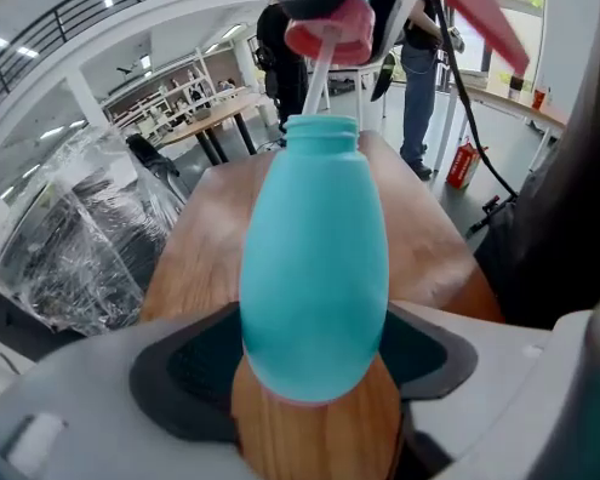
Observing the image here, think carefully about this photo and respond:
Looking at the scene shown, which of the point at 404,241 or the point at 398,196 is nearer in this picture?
the point at 404,241

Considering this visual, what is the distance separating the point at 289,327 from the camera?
6.5 cm

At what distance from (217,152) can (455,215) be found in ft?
7.341

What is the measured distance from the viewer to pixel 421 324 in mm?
56

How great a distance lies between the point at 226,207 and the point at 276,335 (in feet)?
1.323

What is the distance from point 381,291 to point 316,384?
5.2cm

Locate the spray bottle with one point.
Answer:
(314, 260)

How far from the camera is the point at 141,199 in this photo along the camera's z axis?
0.449 m

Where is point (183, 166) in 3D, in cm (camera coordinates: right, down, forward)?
(-199.7, -118.6, 267.8)

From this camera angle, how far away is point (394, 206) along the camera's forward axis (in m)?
0.307

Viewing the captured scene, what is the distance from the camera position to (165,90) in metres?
2.236

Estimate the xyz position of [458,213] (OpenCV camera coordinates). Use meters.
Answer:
(1.130, -0.153, 1.036)

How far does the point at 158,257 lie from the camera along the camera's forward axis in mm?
490

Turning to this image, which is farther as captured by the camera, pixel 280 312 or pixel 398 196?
pixel 398 196

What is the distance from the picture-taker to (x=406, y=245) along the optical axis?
0.260 metres

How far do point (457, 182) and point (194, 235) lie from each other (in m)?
1.697

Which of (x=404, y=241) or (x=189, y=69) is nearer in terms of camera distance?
(x=404, y=241)

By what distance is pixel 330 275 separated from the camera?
6.0 centimetres
